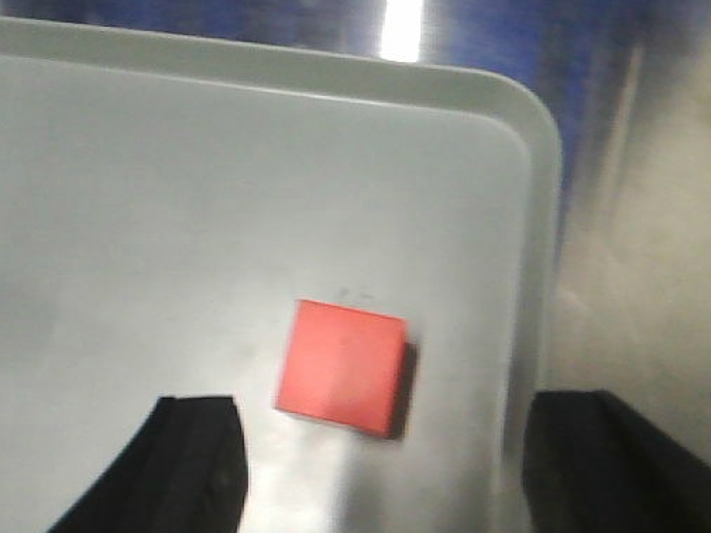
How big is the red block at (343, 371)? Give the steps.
Actual size ≈ 3.4 cm
Opposite edges: (332, 421), (357, 311)
Size in the image = √((357 − 332)² + (421 − 311)²) = 113 px
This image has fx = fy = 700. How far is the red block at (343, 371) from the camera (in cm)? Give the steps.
Depth = focal length × actual size / size in the image = 700 × 3.4 / 113 = 21.1 cm
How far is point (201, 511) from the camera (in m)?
0.092
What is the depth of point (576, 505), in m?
0.092
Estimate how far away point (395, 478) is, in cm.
23.6
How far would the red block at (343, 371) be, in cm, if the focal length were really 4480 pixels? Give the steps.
Depth = focal length × actual size / size in the image = 4480 × 3.4 / 113 = 134.8 cm
